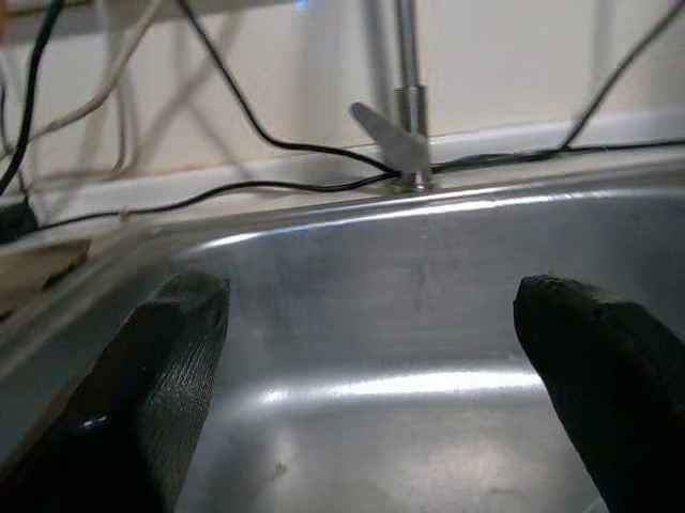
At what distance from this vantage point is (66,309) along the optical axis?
0.885 feet

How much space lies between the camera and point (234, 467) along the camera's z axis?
34.7 cm

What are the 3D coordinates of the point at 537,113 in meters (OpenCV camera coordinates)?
(0.194, -0.137, 0.427)

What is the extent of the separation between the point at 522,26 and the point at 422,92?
130mm

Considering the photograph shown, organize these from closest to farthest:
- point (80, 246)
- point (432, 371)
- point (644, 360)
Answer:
point (644, 360)
point (80, 246)
point (432, 371)

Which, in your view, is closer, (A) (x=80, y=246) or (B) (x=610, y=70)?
(A) (x=80, y=246)

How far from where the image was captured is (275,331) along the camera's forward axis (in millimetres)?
383

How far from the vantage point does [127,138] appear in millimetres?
442

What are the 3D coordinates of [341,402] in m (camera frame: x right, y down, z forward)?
(-0.001, 0.138, 0.392)

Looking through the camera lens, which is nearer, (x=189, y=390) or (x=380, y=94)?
(x=189, y=390)

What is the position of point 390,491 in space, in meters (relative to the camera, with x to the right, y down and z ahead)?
(0.036, 0.186, 0.330)

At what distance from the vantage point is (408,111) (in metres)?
0.366

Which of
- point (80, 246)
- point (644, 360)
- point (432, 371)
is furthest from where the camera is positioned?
point (432, 371)

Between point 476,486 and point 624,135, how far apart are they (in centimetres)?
35.3

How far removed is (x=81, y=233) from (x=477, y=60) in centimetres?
41.3

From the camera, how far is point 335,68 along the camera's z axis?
0.415 meters

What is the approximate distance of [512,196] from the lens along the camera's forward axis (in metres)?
0.356

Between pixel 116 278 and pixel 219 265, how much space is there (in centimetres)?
7.8

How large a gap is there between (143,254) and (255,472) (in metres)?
0.197

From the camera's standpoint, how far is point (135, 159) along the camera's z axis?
0.453 meters

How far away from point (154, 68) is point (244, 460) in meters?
0.369

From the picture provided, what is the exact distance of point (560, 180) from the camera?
0.361 meters
